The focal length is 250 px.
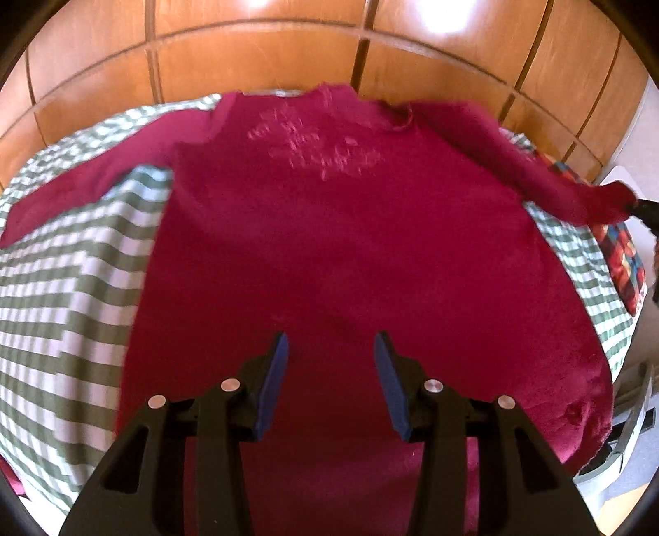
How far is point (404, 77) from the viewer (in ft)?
1.267

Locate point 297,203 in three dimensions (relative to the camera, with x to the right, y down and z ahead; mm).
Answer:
(-25, -57, 196)

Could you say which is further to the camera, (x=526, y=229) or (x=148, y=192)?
(x=526, y=229)

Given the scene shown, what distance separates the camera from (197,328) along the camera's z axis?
13.5cm

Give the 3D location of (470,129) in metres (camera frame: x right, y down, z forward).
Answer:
(0.213, -0.219, 0.292)

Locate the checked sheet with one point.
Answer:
[74,289]

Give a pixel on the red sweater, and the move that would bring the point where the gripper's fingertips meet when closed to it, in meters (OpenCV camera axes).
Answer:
(350,248), offset (0.016, -0.054, 0.055)

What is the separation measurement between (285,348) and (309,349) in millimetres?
32

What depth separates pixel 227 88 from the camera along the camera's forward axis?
1.209ft

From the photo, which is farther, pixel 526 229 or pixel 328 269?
pixel 526 229

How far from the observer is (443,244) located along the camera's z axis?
0.208m

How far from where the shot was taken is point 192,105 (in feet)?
1.015

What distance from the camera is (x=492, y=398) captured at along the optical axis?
5.55 inches

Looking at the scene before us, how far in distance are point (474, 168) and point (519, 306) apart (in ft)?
0.672

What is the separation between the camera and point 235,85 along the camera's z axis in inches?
14.42

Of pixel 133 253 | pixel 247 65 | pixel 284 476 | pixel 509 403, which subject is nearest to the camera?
pixel 509 403

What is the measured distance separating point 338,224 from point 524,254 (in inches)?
8.78

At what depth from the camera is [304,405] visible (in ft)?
0.412

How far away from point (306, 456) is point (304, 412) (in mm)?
26
